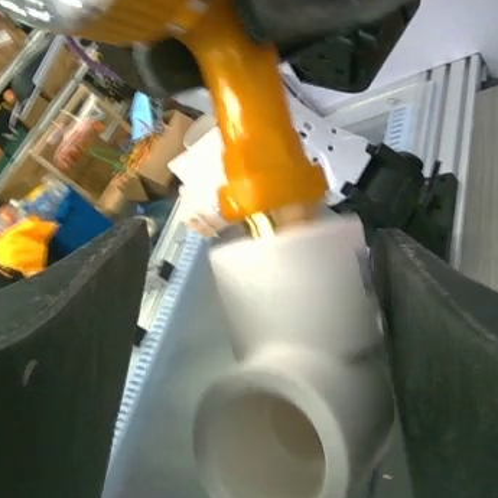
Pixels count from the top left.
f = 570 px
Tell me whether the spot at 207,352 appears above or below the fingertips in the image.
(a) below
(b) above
a
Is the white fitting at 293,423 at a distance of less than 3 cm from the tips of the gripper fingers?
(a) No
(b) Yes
a
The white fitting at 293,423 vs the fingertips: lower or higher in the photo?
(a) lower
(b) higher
a
